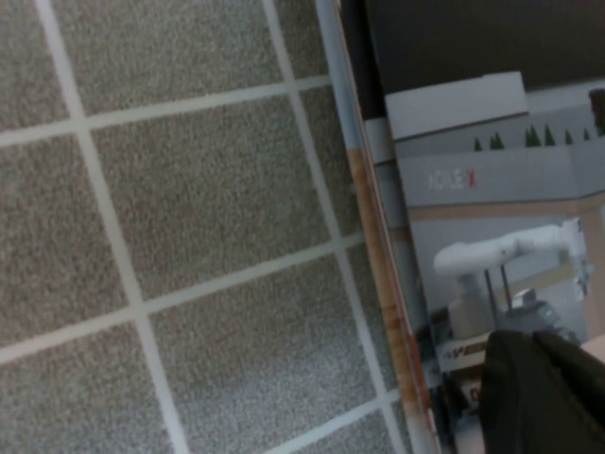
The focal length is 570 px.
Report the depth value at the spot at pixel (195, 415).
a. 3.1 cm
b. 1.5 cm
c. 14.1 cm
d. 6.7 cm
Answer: c
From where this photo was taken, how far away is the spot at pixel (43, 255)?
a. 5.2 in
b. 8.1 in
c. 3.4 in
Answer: a
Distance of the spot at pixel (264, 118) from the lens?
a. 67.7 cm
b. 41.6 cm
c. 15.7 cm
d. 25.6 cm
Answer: c
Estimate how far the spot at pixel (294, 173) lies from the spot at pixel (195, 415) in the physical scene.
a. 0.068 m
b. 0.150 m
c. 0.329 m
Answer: a
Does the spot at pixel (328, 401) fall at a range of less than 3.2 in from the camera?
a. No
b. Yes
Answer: a
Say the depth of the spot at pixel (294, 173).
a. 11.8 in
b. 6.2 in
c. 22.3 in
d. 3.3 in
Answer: b
